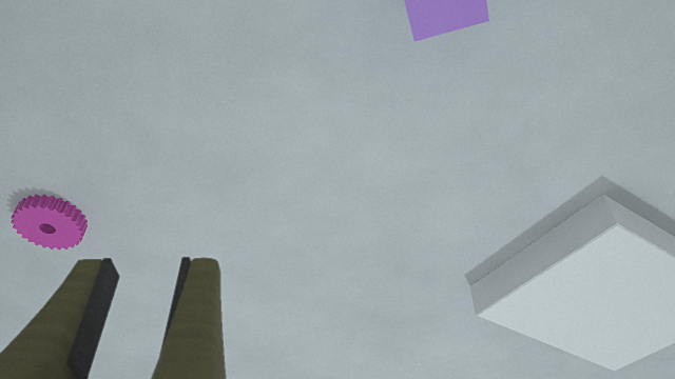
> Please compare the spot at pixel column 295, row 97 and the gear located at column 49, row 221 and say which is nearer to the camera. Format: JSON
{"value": "spot at pixel column 295, row 97"}
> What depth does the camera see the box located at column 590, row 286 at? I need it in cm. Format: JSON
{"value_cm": 30.6}
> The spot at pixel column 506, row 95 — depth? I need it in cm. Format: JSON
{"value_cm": 24.0}
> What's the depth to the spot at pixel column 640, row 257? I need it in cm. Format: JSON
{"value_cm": 28.7}
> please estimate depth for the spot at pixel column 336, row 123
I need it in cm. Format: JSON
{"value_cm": 25.1}
